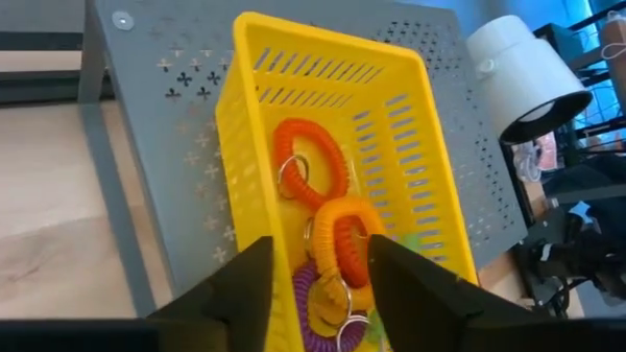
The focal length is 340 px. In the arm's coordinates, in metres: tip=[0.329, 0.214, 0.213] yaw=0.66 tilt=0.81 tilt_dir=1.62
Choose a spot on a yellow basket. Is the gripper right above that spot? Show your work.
Yellow basket: at (344, 81)
Spot straight below the gripper: (174, 275)
Offset right in the picture ~ 0.038 m
Offset up in the picture ~ 0.095 m
Picture right, in the arm's axes = (cos(yaw), sin(yaw)) = (cos(0.66), sin(0.66)) = (0.790, 0.613)
Picture up, in the arm's axes = (-sin(yaw), cos(yaw)) = (-0.613, 0.790)
Move = offset right * picture right + offset up * picture up = 0.038 * (0.790, 0.613) + 0.095 * (-0.613, 0.790) = (-0.028, 0.098) m
Goal = tip + move = (0.329, 0.214) + (-0.028, 0.098) = (0.301, 0.312) m
Length of the move = sqrt((-0.028)**2 + 0.098**2) = 0.102 m
Lined up (within 0.02 m)? 0.102 >= 0.02, so no
